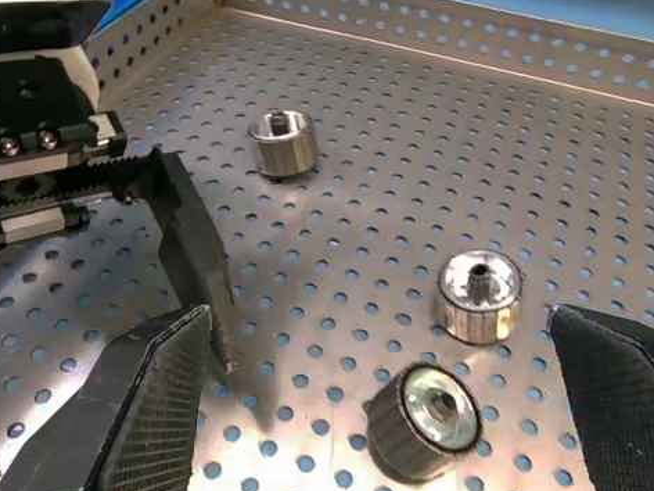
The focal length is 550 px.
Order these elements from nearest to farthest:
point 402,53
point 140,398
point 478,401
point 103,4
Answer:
1. point 140,398
2. point 103,4
3. point 478,401
4. point 402,53

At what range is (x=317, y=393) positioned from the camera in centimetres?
21.8

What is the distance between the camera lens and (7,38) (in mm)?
120

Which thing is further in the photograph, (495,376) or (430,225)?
(430,225)

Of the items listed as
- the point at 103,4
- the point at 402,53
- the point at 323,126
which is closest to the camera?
the point at 103,4

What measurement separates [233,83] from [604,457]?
33.1 centimetres

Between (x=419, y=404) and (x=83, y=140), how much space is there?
0.134 meters

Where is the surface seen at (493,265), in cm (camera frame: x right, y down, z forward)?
(7.1, 0.9, 23.4)

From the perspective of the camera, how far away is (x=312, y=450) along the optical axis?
0.201 metres

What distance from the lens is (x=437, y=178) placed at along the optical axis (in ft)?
1.016

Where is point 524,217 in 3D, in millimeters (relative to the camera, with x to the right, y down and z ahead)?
(104, -15, 291)

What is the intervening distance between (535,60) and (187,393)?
375 mm

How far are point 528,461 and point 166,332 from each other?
0.171 metres

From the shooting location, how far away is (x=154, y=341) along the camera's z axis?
80 millimetres

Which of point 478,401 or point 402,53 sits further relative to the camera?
point 402,53

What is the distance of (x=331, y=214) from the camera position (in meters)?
0.286

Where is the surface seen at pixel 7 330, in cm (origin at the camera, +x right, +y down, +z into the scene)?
(-13.5, 3.6, 22.6)

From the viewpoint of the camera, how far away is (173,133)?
0.326 m

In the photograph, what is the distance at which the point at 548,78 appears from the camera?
0.389 m

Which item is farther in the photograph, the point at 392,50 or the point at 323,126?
the point at 392,50

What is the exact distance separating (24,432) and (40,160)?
4.50 inches

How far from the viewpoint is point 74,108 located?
14.1 centimetres

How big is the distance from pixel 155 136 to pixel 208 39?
12.0cm
